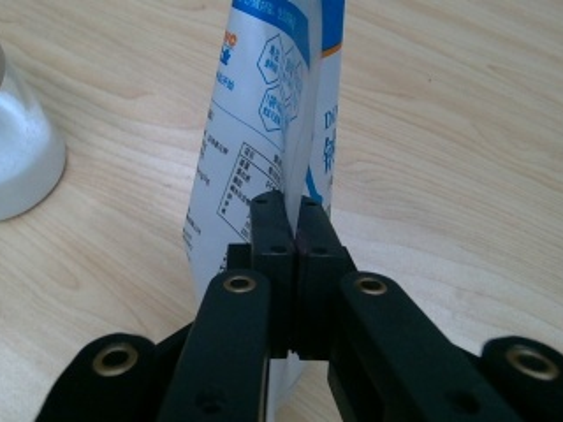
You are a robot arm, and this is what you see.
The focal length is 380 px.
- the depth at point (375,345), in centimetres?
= 5.9
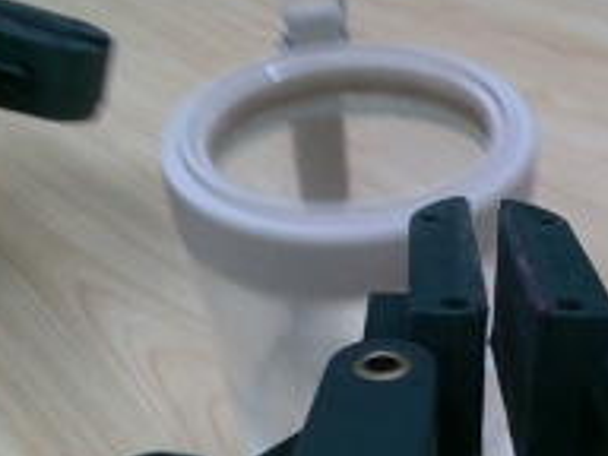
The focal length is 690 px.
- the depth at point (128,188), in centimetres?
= 30.5
